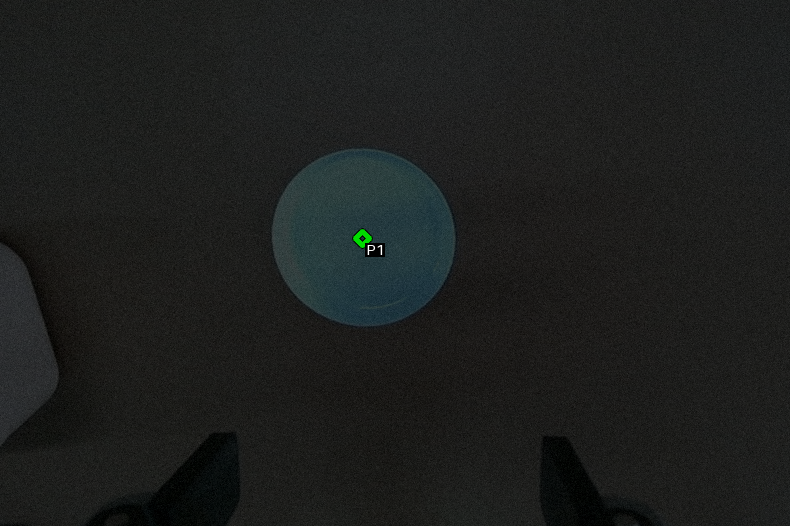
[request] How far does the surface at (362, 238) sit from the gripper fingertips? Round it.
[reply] about 38 centimeters
